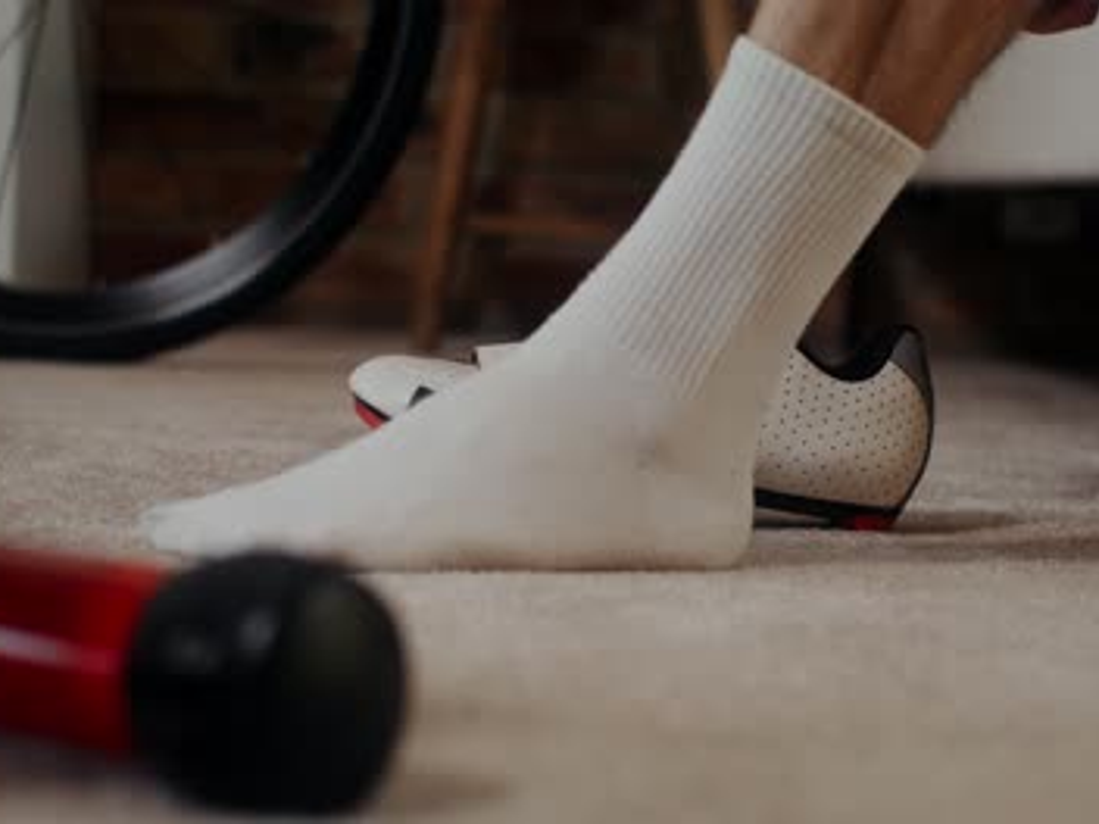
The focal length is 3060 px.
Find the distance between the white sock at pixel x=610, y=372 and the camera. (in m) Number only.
1.30
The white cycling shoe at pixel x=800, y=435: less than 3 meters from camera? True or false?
True
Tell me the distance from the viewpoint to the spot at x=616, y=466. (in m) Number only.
1.30
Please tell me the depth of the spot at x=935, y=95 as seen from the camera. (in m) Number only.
1.31
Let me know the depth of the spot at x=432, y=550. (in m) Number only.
1.28
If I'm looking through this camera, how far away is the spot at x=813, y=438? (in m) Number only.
1.49
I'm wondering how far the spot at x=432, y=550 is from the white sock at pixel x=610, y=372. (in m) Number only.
0.11
